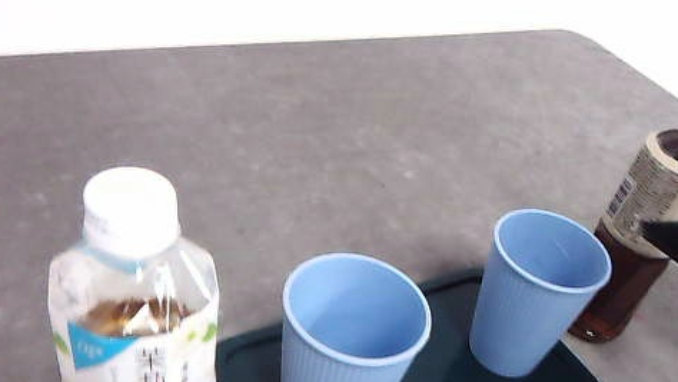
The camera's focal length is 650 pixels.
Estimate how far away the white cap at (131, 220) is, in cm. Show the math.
True span ≈ 3.3 cm
Endpoints: (131, 168), (131, 258)
Span in the image = 258 − 168 = 90 px
Distance from the camera = focal length × true span / span in the image = 650 × 3.3 / 90 = 23.8 cm
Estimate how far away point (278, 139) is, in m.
0.662
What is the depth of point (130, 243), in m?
0.231
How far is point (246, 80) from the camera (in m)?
0.728
